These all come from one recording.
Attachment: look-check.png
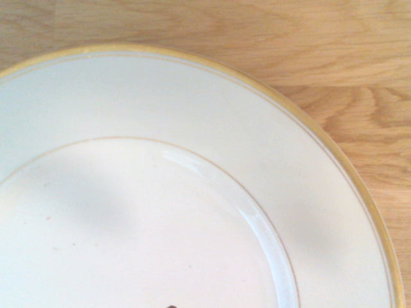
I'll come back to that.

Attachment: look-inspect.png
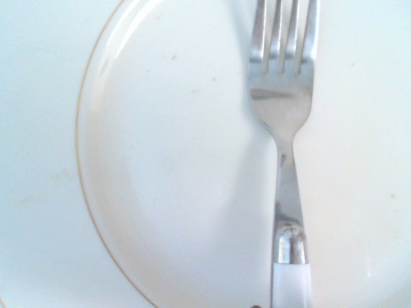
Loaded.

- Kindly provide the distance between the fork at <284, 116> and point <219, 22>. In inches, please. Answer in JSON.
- {"result_in": 1.9}
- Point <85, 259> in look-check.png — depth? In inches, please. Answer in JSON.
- {"result_in": 7.5}
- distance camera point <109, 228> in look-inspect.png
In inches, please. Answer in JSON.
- {"result_in": 6.2}
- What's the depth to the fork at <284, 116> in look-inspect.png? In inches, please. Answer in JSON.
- {"result_in": 6.2}
